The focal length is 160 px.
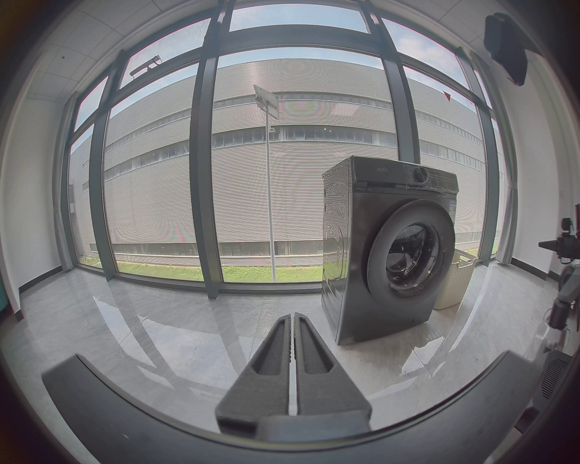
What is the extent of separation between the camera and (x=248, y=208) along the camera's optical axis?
1102 mm

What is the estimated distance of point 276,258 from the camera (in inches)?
46.03

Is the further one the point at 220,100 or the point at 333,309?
the point at 220,100

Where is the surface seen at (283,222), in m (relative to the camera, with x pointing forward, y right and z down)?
(1.116, -0.033, -0.064)

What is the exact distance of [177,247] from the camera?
1151 mm

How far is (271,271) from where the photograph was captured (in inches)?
46.81

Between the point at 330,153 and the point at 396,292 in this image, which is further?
the point at 330,153

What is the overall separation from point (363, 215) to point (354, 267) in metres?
0.20

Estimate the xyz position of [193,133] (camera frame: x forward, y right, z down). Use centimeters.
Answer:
(83.5, -62.5, -64.6)

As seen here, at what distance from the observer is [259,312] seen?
0.95 metres

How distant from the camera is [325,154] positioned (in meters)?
1.01

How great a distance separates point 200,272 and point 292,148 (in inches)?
47.52

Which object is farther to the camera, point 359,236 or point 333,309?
point 333,309

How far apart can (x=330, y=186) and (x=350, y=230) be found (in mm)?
274

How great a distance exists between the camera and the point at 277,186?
42.03 inches

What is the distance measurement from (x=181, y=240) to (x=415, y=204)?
4.998 ft

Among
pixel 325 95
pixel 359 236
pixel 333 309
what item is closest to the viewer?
pixel 359 236

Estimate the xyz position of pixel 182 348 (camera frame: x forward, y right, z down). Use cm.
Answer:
(60.7, -55.9, 61.5)

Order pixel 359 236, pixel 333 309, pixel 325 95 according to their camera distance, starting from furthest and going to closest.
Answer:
pixel 325 95 → pixel 333 309 → pixel 359 236

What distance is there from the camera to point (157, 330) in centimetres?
68.3

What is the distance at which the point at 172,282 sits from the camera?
1186mm

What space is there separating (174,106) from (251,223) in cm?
122.9

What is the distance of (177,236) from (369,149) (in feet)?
5.39
